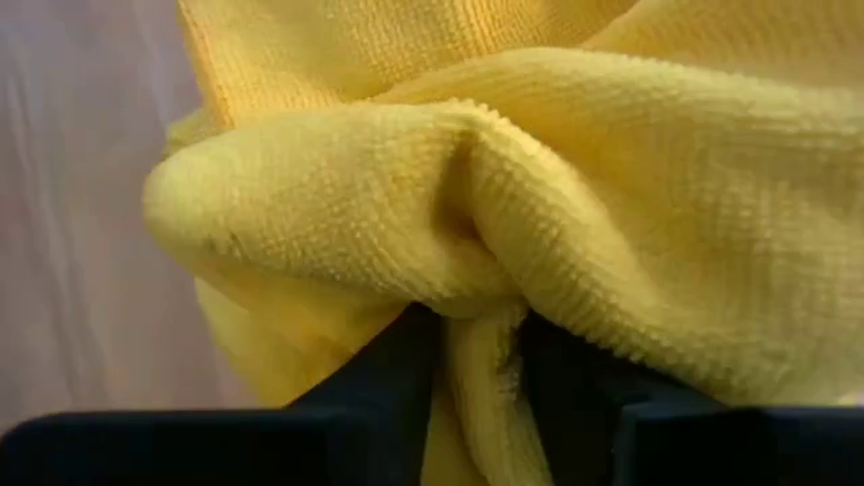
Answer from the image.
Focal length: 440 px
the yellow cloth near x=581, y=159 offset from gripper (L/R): right: 0.6 in
